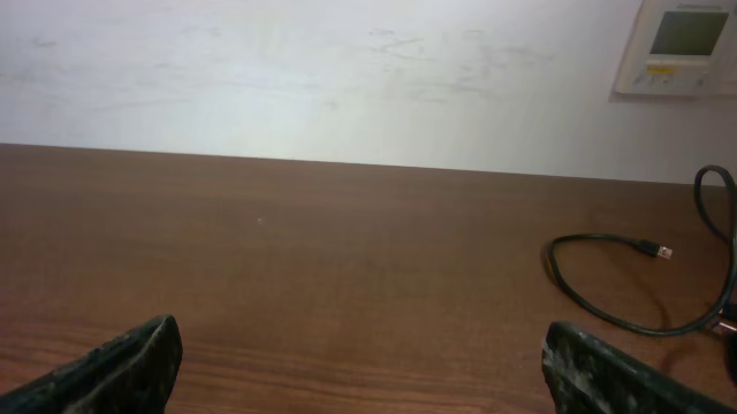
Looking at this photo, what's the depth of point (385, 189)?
The camera is 21.9 inches from point (385, 189).

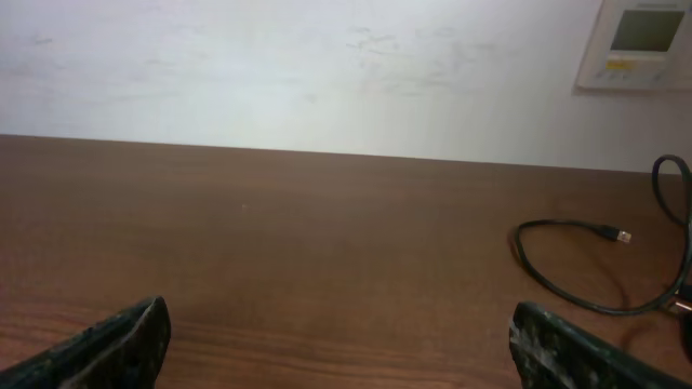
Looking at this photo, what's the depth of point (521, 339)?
The camera is 3.5 inches from point (521, 339).

